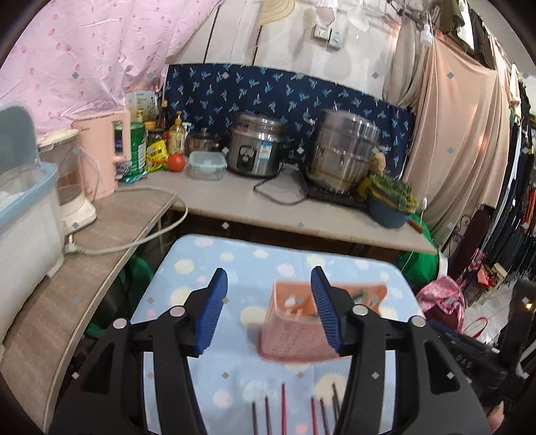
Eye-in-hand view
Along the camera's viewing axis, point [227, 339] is 31 cm out.
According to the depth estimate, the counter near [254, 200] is 70 cm from the camera.
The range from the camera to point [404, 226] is 82 cm.
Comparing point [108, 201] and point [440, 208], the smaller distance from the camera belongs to point [108, 201].
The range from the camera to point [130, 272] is 53 cm.
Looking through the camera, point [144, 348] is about 6 cm away.
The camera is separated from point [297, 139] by 106 cm.
